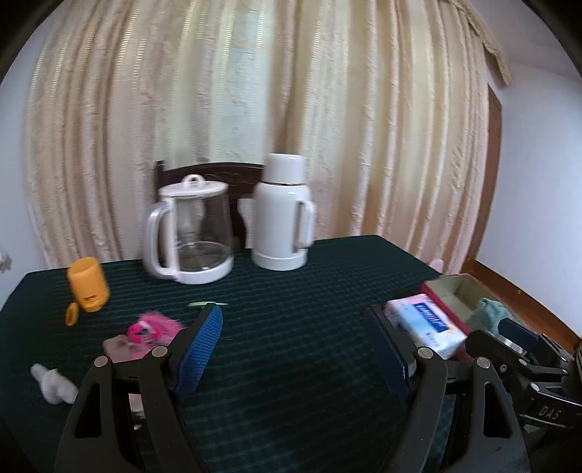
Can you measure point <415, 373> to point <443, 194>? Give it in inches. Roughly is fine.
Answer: About 51 inches.
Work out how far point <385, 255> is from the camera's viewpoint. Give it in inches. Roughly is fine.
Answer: It's 24 inches away.
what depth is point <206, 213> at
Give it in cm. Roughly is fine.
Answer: Depth: 39 centimeters.
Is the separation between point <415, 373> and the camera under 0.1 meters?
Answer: Yep.
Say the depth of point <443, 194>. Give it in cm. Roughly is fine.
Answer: 102 centimeters, roughly.
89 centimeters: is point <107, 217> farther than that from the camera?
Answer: Nope.
